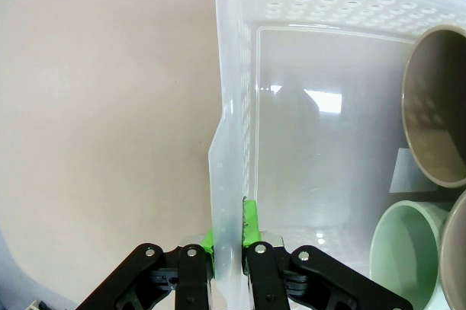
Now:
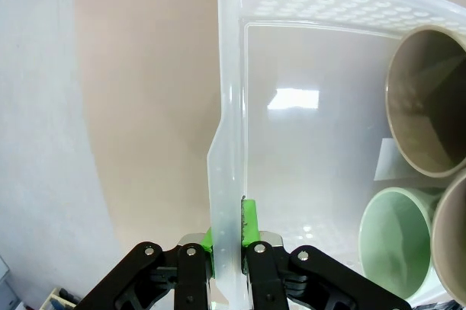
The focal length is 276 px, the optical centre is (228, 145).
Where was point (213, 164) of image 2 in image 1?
moved
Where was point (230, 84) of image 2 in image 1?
moved
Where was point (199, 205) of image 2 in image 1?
[24, 205]
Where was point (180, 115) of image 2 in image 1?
[4, 138]
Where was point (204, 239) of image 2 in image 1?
on the gripper
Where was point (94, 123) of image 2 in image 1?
out of view
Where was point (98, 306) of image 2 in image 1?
on the gripper
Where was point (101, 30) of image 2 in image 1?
out of view
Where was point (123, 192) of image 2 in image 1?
out of view
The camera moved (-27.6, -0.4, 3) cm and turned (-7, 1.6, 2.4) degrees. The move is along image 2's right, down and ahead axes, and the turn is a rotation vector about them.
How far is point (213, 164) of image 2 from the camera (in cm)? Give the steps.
In image 1: it moved, so can't triangulate
Depth ≈ 11.8 cm
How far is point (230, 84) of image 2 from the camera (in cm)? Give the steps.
In image 1: it moved, so can't triangulate
Depth ≈ 12.1 cm
